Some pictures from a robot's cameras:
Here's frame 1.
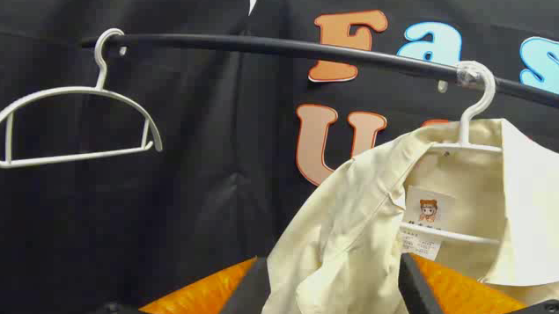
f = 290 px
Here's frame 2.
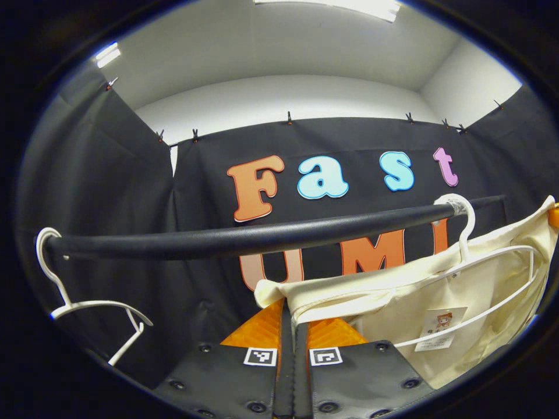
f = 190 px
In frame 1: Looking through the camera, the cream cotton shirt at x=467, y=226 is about 9.2 in away.
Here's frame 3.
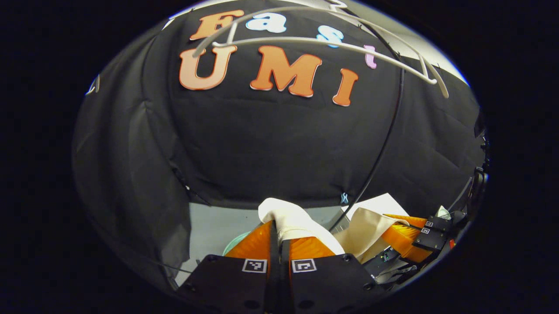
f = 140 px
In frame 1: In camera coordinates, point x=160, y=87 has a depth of 31.6 in.
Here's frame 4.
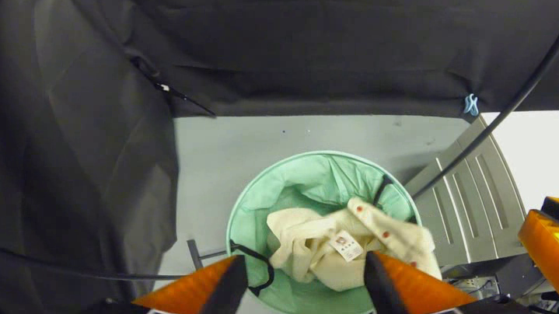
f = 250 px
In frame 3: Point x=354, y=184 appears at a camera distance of 47.3 in.
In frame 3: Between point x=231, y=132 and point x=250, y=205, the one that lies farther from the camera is point x=250, y=205.
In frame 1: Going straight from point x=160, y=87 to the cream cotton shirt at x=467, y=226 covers 34.1 in.
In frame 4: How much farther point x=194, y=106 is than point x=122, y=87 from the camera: 13.3 in.
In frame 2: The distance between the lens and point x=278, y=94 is 47.2 in.
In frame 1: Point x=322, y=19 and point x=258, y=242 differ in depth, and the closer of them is point x=322, y=19.
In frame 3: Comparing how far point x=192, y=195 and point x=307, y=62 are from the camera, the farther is point x=192, y=195.
